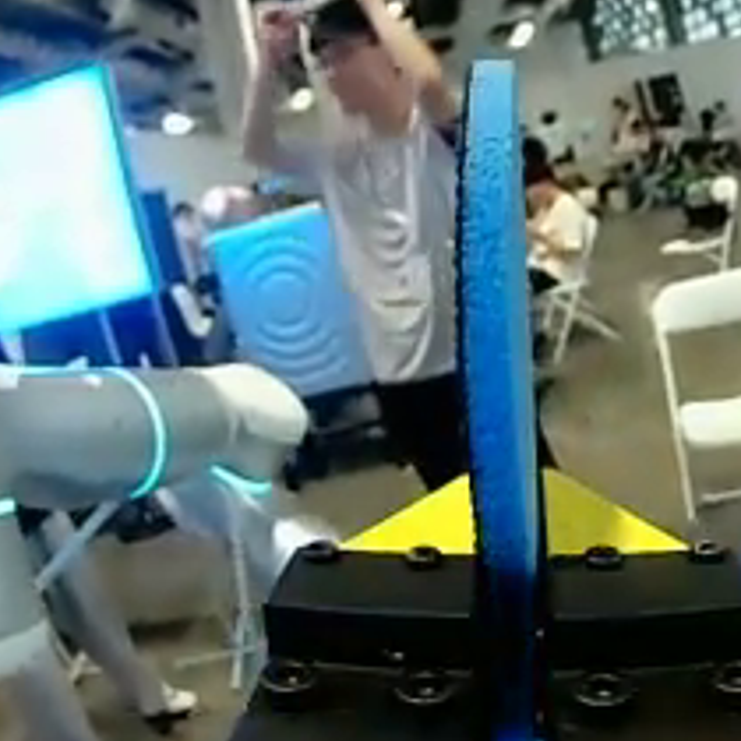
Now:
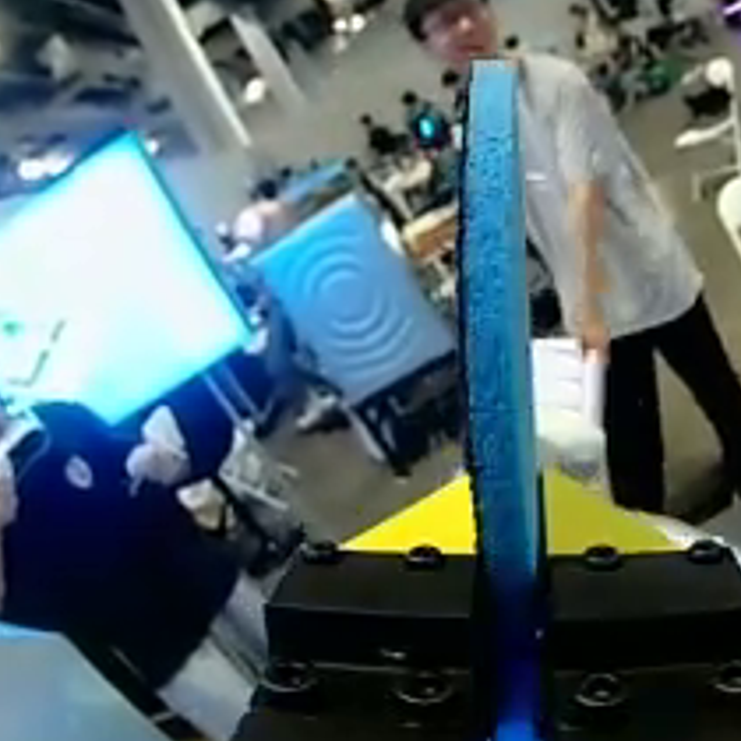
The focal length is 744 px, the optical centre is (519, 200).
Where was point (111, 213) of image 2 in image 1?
[62, 132]
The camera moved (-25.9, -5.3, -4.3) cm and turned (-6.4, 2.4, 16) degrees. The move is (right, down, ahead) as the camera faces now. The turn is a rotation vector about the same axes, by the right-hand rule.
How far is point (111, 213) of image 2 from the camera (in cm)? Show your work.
Same point in image 1: (62, 132)
Lens distortion: too large to triangulate
Estimated depth ~ 177.4 cm
